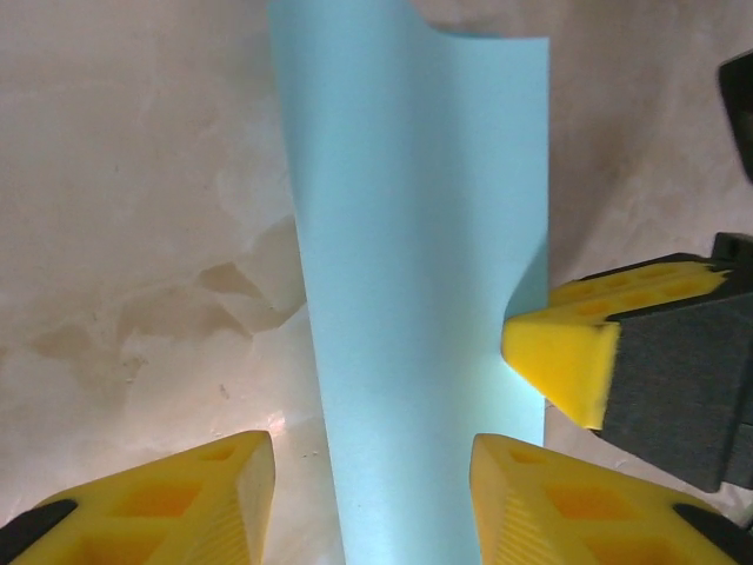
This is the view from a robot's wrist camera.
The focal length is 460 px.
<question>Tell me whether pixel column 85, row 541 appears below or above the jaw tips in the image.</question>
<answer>below</answer>
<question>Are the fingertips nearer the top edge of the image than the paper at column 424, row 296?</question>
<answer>no</answer>
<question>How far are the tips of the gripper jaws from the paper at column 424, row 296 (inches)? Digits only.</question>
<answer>2.4</answer>
